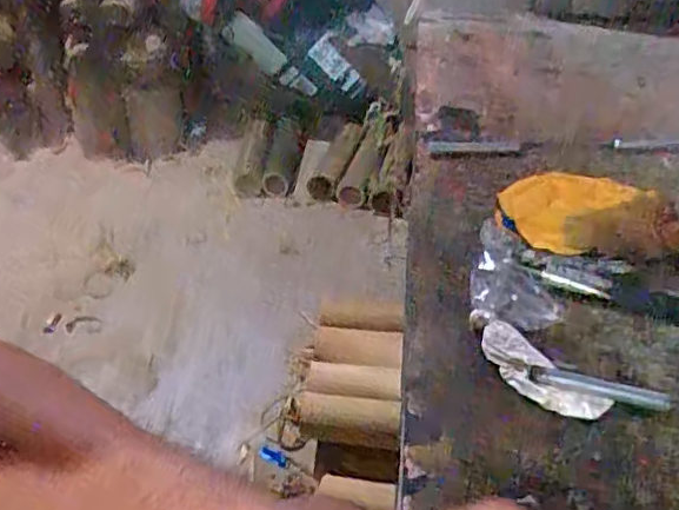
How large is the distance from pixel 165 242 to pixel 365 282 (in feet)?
1.77

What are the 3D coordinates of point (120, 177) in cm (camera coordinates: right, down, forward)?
(-56.1, -19.9, 171.2)

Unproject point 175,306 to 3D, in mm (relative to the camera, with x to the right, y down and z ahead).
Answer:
(-381, 120, 1551)

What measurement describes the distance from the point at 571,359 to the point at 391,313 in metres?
0.59

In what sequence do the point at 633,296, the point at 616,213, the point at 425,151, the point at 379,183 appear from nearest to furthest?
the point at 633,296
the point at 616,213
the point at 425,151
the point at 379,183

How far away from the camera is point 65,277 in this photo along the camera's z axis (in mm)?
1492

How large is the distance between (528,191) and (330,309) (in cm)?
64.0

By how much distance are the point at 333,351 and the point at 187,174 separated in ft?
2.48

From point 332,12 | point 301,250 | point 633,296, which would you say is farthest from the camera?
point 301,250

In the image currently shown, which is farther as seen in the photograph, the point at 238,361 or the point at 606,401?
the point at 238,361

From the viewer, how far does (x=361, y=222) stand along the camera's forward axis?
1.50 m

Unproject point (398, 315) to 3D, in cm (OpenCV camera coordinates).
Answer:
(9.4, 9.6, 107.2)

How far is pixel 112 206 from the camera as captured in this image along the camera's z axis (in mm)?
1693

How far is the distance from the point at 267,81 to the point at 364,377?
0.86 metres

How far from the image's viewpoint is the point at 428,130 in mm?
864

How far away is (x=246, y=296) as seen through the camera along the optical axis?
149.7 cm

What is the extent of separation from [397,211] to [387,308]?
307mm

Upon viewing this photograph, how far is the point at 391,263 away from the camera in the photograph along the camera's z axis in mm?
1401

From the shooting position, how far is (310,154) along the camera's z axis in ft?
5.50

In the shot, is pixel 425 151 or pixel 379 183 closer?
pixel 425 151

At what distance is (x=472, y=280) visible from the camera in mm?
545

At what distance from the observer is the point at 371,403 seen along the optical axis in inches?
40.63

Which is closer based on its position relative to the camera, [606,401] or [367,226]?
[606,401]
